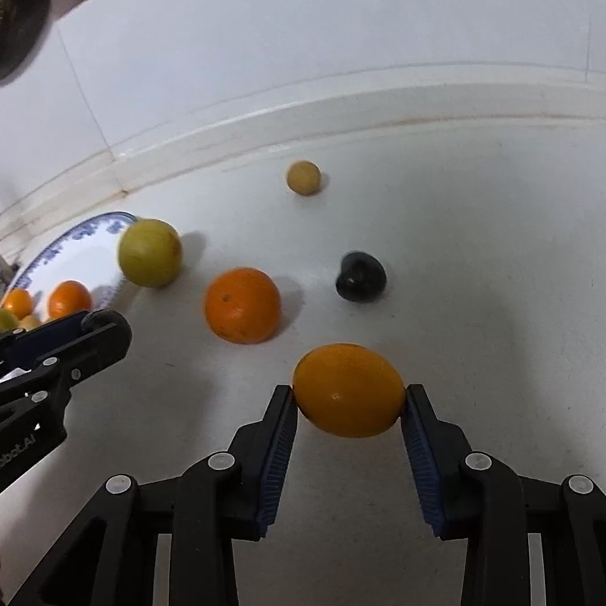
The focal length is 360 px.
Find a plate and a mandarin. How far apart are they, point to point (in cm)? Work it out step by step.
Plate: pixel (73, 243), depth ≈ 29.7 cm
Mandarin: pixel (349, 390), depth ≈ 10.2 cm
Offset in the image plane ≈ 31.1 cm
Depth offset = 29.7 - 10.2 = 19.5 cm
Distance = √(offset in the image plane² + depth offset²) = √(31.1² + 19.5²) = 36.7 cm
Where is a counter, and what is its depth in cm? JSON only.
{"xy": [574, 335], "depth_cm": 15.9}
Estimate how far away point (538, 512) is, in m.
0.06
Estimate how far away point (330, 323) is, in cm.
19.0
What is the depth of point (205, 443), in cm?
15.3
